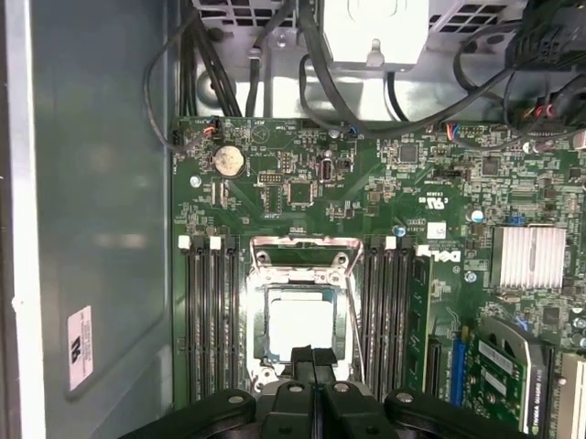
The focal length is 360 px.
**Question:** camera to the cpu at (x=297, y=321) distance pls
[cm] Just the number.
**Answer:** 25.5

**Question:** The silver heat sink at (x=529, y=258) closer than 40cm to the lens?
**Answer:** yep

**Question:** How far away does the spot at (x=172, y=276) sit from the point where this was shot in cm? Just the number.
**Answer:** 26.0

